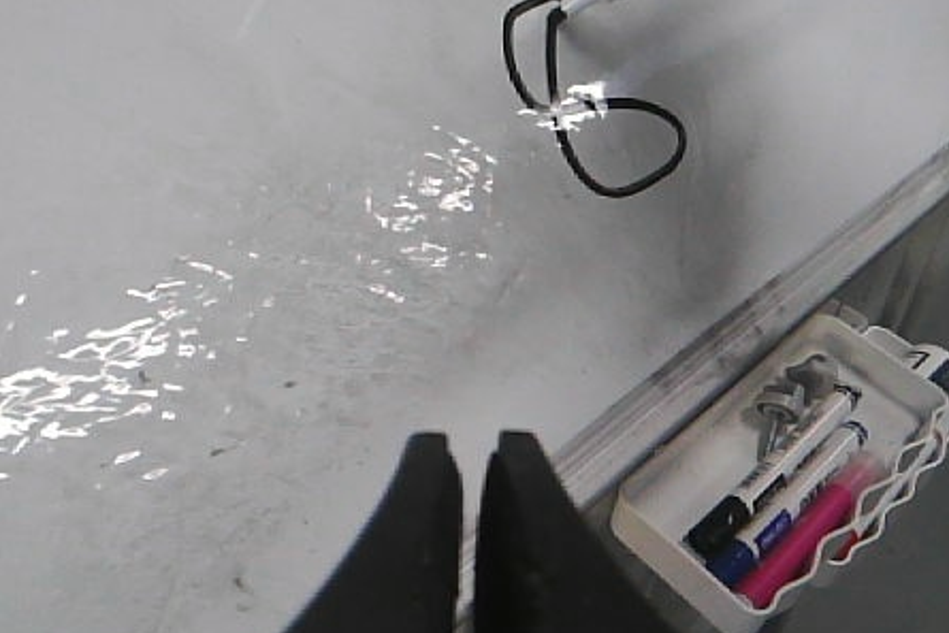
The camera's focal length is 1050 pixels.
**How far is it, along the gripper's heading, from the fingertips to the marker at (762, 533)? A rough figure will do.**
0.32 m.

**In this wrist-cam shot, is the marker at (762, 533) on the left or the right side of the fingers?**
Right.

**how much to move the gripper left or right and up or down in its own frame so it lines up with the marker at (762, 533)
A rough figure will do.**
Right by 0.14 m, down by 0.25 m.

